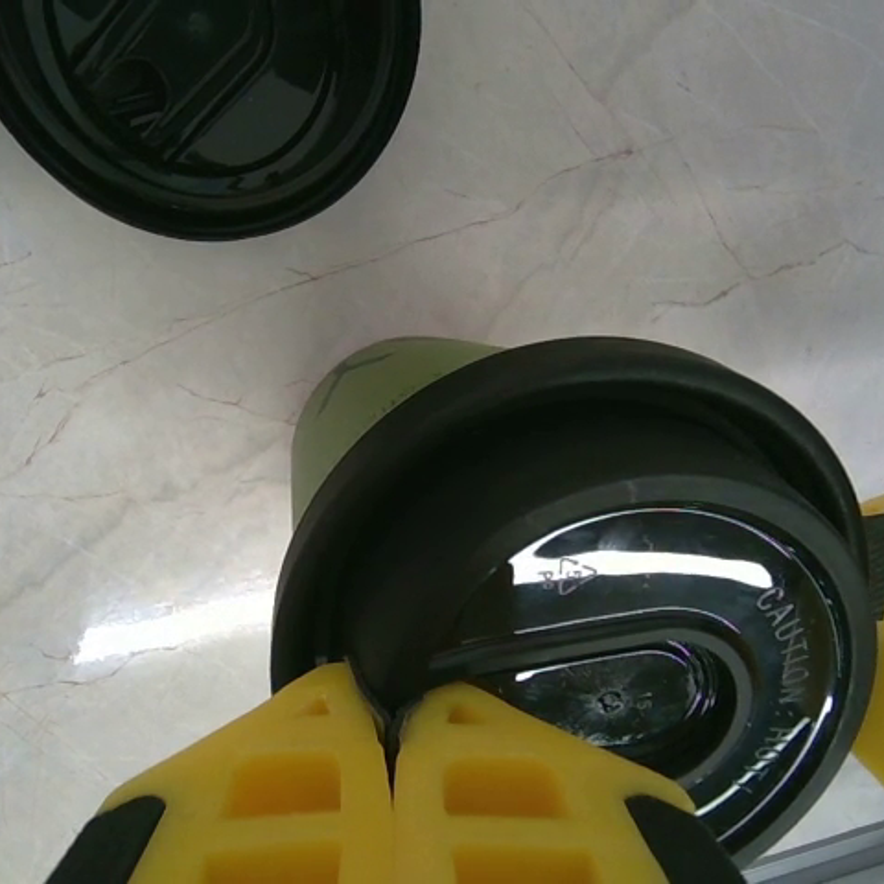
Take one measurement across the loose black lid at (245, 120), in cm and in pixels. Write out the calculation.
Actual size ~ 7.9 cm
Endpoints: (0, 120), (398, 120)
Size in pixels = 398 - 0 = 398 px
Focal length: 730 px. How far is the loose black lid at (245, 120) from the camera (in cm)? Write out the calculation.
Distance = focal length * actual size / size in pixels = 730 * 7.9 / 398 = 14.5 cm
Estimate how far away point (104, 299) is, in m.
0.182
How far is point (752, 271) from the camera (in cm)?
22.2
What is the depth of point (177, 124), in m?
0.156
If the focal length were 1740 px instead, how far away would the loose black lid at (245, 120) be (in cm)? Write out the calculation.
Distance = focal length * actual size / size in pixels = 1740 * 7.9 / 398 = 34.5 cm
